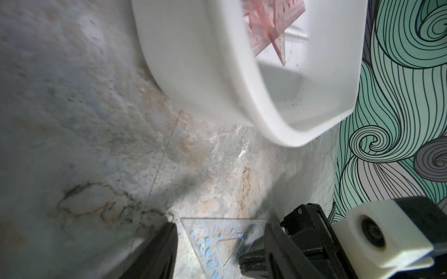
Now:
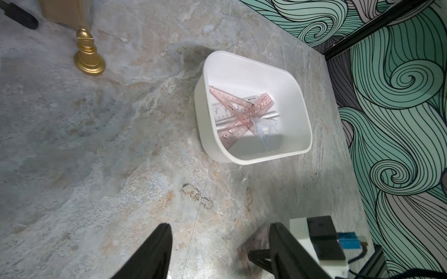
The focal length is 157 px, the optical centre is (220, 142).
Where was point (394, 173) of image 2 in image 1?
[375, 140]
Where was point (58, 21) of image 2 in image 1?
out of view
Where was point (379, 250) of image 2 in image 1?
[334, 206]
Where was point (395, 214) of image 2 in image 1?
[358, 178]
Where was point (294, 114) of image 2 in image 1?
[337, 38]
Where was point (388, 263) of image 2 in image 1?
[336, 215]
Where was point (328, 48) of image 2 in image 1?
out of view
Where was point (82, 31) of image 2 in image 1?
out of view
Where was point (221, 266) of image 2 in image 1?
out of view
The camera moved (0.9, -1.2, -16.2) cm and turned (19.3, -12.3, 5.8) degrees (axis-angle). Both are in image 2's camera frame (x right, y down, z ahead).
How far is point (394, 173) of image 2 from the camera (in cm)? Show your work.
Same point in image 1: (375, 140)
Lens distortion: small
With the camera's turn undone = (375, 140) rotated by (-19.3, 12.3, -5.8) degrees = (473, 179)
Disparity in x = 473 − 394 = 79 px
Pixels from centre = 473 − 220 = 253 px
Depth = (focal length × move right − pixels from centre × move ahead) ÷ disparity = (157 × 0.9 − 253 × (-16.2)) ÷ 79 = (141.3 − (-4098.6)) ÷ 79 = 4239.9 ÷ 79 = 53.7 cm
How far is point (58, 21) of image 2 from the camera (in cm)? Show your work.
Same point in image 1: out of view, so can't triangulate
Depth by eye ≈ 18.0 cm
